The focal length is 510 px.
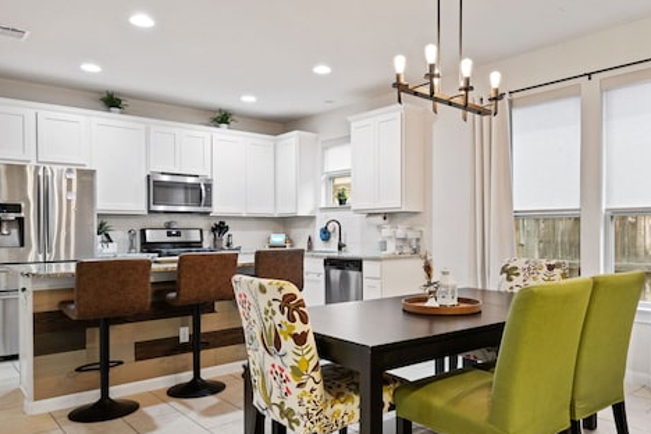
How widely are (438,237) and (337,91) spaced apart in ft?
6.44

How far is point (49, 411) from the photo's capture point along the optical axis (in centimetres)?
333

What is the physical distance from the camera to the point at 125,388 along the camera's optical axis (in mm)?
3620

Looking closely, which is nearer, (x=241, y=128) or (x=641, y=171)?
(x=641, y=171)

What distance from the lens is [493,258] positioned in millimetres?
4295

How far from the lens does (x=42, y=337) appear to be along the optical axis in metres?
3.34

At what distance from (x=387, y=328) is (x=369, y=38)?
2720 millimetres

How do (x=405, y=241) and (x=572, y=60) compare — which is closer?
(x=572, y=60)

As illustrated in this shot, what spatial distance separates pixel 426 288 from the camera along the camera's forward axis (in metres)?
2.65

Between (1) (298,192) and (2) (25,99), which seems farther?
(1) (298,192)

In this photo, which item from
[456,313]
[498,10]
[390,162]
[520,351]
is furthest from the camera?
[390,162]

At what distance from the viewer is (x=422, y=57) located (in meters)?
4.44

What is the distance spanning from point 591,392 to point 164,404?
8.58 feet

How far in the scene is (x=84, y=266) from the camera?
301 cm

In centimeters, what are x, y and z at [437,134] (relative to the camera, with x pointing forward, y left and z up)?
(510, -115, 84)

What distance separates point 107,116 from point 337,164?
8.63 ft

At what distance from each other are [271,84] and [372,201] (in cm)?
161

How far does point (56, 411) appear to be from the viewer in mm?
3333

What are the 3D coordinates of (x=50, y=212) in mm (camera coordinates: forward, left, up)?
(4993, 2569, 42)

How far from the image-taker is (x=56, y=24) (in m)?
3.94

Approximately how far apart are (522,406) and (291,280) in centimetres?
239

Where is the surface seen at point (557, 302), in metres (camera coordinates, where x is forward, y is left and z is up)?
(1.72, -0.82, -0.30)

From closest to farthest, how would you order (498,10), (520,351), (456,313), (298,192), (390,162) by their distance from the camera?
(520,351) < (456,313) < (498,10) < (390,162) < (298,192)
